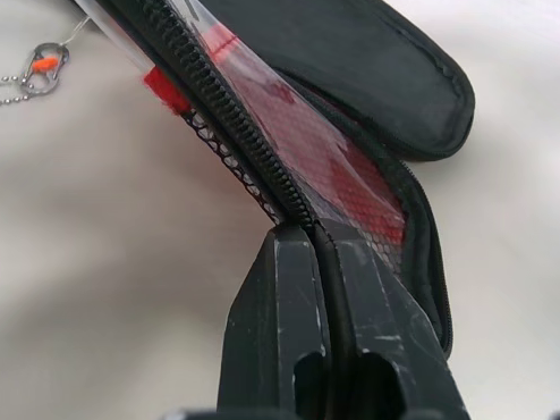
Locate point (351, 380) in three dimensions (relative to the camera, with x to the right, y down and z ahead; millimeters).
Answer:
(10, 23, 62)

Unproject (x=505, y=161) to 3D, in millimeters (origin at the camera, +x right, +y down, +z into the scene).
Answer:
(122, -26, 243)

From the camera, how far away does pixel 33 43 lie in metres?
0.186

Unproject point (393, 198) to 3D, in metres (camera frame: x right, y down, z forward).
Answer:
(0.048, -0.005, 0.188)

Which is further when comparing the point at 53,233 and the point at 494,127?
the point at 494,127

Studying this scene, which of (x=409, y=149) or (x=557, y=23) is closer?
(x=409, y=149)

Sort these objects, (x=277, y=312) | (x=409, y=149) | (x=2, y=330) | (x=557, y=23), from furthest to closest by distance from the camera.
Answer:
1. (x=557, y=23)
2. (x=409, y=149)
3. (x=2, y=330)
4. (x=277, y=312)

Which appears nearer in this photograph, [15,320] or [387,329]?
[387,329]

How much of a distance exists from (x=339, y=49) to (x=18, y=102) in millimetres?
170

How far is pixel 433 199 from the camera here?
0.212 meters

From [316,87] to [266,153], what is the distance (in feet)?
0.516

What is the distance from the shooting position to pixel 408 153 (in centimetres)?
22.1

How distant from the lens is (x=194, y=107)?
76 mm

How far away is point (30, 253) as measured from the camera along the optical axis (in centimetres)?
13.8

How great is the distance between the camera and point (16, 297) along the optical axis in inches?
5.11

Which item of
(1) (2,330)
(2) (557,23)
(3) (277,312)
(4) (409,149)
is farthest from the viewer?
(2) (557,23)

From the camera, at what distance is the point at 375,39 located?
273 millimetres

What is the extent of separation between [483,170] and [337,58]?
10.0cm

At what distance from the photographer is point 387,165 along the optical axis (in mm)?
197

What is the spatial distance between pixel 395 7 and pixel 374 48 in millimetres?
81

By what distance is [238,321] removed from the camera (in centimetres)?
6.7
